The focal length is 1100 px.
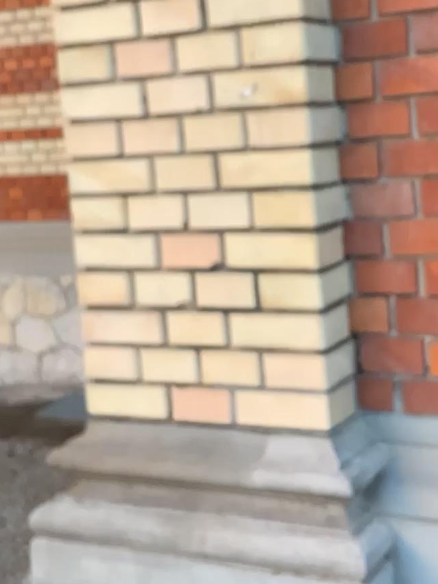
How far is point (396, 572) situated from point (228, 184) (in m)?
0.71

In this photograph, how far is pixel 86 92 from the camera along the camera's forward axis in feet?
6.62

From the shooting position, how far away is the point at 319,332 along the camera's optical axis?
1.90 metres

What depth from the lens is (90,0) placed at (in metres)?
1.97

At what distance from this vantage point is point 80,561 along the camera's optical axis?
210 cm

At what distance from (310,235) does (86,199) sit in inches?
18.3

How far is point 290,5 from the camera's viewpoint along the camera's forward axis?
70.2 inches

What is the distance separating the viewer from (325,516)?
1.86 metres

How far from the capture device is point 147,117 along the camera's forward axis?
1.96 metres

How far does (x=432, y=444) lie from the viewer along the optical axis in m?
1.88

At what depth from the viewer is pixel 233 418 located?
197cm

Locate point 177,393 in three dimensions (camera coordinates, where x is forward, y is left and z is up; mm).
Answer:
(2037, 75, -184)

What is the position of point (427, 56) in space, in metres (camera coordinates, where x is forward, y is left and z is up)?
(1.80, -0.35, 0.39)

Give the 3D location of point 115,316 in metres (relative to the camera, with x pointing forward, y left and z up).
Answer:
(2.09, 0.19, -0.05)
